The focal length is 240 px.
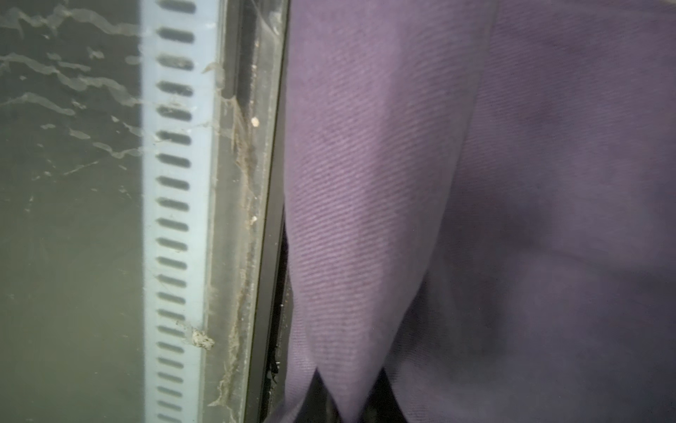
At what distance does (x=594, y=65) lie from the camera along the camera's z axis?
91mm

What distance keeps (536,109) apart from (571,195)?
1.43 inches

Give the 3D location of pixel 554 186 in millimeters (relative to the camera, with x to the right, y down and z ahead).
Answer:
(89, -9, 99)

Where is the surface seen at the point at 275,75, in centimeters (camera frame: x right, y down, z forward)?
(-3.0, -5.7, 10.8)

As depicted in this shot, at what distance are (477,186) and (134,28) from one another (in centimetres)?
17.3

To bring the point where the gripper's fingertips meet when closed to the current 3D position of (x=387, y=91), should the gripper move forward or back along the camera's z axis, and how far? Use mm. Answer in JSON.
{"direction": "back", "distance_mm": 37}

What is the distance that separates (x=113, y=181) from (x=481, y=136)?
187mm

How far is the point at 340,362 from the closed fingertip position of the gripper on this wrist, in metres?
0.031

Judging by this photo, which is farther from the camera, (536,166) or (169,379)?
(169,379)

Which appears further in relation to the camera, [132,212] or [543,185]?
[132,212]

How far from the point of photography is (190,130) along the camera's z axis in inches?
4.67

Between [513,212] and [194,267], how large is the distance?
165 millimetres

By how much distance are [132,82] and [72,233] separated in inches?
3.69

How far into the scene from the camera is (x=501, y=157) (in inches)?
3.93

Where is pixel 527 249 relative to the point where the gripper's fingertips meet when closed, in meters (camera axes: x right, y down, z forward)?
(0.083, -0.034, 0.010)

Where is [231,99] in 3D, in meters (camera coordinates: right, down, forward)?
(-0.053, -0.049, 0.113)

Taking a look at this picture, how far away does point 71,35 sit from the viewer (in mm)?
116

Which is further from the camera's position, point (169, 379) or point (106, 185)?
point (169, 379)

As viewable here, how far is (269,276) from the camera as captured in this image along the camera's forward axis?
0.131 meters

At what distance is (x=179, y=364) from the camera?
0.152 meters

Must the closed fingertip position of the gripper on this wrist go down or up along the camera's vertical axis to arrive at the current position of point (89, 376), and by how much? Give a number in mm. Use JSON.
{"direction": "down", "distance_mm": 57}

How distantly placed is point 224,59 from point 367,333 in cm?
12.3

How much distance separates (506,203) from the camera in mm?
103

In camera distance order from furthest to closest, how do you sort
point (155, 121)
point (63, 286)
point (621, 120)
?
point (63, 286), point (155, 121), point (621, 120)

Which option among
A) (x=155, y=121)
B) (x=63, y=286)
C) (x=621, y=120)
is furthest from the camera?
(x=63, y=286)

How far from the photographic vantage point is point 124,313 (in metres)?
0.149

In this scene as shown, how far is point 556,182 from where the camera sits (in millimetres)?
98
